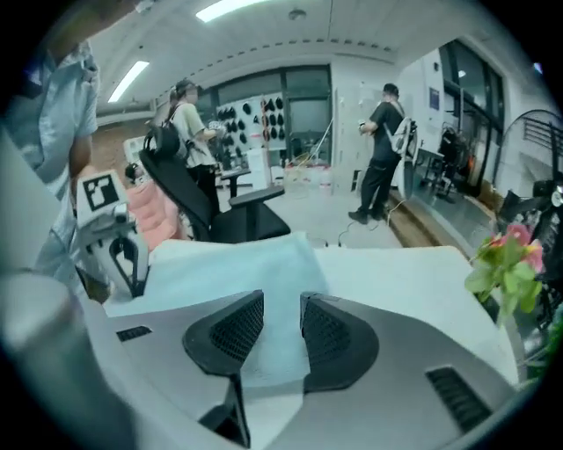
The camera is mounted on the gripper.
Question: Determine whether pixel (297, 108) is positioned at a distance of less than 3.9 m from the camera. (Y/N)
Answer: Y.

Question: So how much further back is pixel (252, 158) than pixel (318, 215), then in m? No need to be exact.
Answer: 0.6

Question: Please give distance of pixel (318, 215) from pixel (297, 108). (in m) No need to be exact.
Answer: 2.3

Question: Compute the depth of pixel (314, 119) in camera coordinates. (in m) No need to be exact.
Answer: 2.2

